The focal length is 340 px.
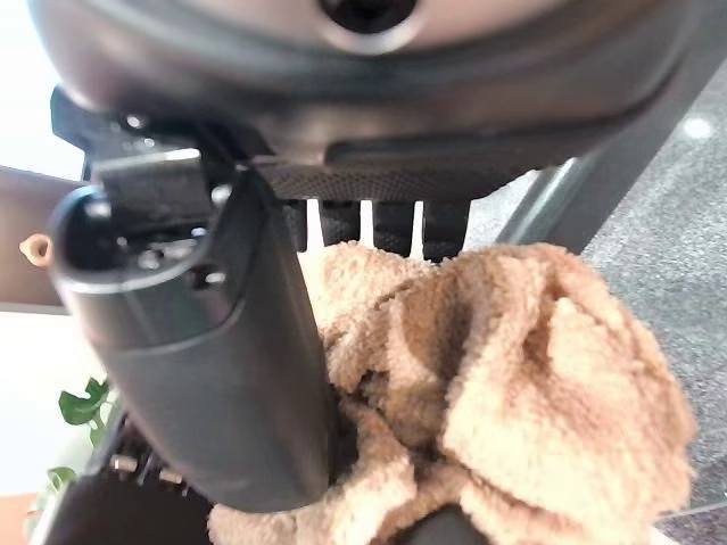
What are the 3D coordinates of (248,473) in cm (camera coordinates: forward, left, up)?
(7.0, 2.4, -4.2)

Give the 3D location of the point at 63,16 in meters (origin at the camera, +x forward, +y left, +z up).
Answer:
(0.038, 0.034, 0.029)

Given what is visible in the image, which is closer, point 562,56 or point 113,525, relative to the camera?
point 562,56

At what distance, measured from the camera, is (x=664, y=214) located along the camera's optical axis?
50.5 cm

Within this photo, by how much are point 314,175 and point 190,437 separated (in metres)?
0.06

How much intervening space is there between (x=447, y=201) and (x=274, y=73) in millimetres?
59

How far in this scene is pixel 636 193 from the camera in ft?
1.77

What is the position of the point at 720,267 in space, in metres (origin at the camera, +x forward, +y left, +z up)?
(0.444, -0.467, 0.006)

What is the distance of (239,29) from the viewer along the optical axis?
41 mm

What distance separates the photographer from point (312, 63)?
4.4cm

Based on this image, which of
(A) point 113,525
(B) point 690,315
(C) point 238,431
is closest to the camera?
(C) point 238,431

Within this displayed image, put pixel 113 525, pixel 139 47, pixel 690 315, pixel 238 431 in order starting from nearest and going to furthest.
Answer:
pixel 139 47 → pixel 238 431 → pixel 113 525 → pixel 690 315

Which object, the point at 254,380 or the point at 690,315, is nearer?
the point at 254,380

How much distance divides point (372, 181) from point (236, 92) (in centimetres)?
3.9

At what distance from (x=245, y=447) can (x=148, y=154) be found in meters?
0.05

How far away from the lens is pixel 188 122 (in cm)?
5.0

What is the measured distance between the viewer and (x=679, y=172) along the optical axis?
496 millimetres

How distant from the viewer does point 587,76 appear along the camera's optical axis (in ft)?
0.15

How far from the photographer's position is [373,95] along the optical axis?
47 mm

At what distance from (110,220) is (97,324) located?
16 mm

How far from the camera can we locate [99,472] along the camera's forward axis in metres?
0.13

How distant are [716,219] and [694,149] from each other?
107 mm

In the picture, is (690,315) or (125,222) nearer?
(125,222)
